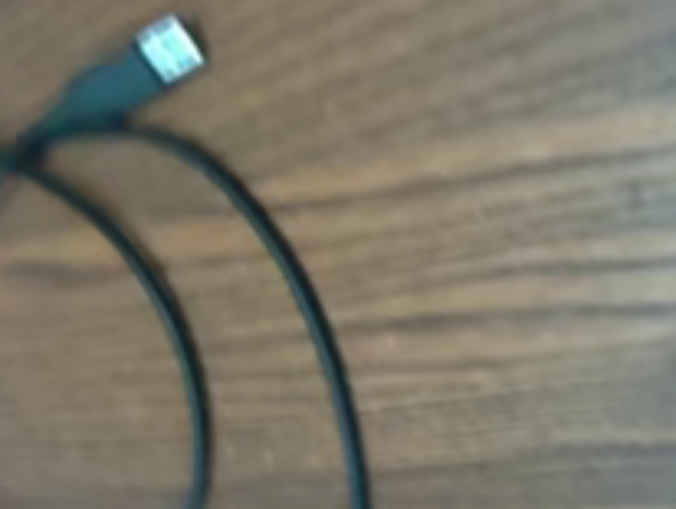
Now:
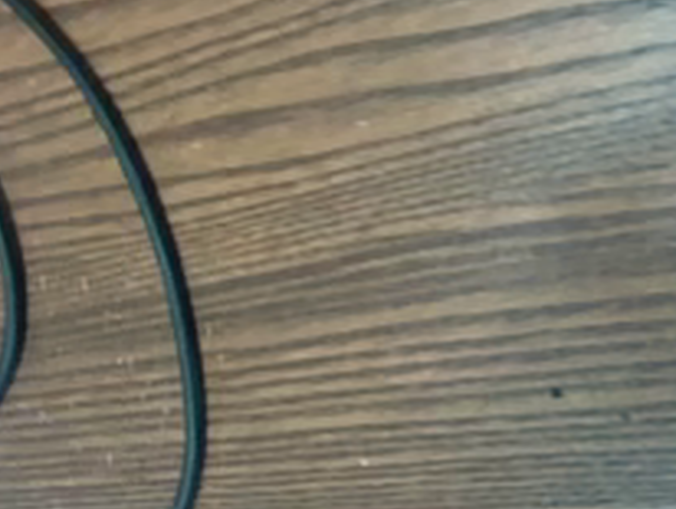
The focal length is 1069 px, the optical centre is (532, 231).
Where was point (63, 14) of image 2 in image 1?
[279, 212]
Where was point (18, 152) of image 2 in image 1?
[220, 330]
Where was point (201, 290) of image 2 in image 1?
[381, 475]
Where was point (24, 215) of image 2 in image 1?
[219, 387]
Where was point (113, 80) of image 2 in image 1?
[318, 274]
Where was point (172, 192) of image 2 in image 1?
[362, 381]
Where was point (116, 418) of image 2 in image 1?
out of view
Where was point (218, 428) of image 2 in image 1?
out of view
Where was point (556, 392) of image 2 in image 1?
out of view
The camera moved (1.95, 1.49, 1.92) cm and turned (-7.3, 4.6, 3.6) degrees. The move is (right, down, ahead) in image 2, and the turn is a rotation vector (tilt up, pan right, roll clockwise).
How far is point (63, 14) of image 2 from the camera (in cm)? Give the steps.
In image 1: (279, 212)
Lens distortion: small
Without the rotation = (279, 212) rotated by (7.3, -4.6, -3.6) degrees = (178, 92)
Shift in x = 178 - 63 = 115 px
Pixels from centre = 178 - 532 = -354 px
Depth = (focal length * move right - pixels from centre * move ahead) / shift = (1069 * 1.95 - (-354) * 1.92) / 115 = (2084.55 - (-679.68)) / 115 = 2764.23 / 115 = 24.0 cm
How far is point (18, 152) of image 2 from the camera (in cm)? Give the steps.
In image 1: (220, 330)
Lens distortion: small
Without the rotation = (220, 330) rotated by (7.3, -4.6, -3.6) degrees = (129, 217)
Shift in x = 129 - 18 = 111 px
Pixels from centre = 129 - 532 = -403 px
Depth = (focal length * move right - pixels from centre * move ahead) / shift = (1069 * 1.95 - (-403) * 1.92) / 111 = (2084.55 - (-773.76)) / 111 = 2858.31 / 111 = 25.8 cm
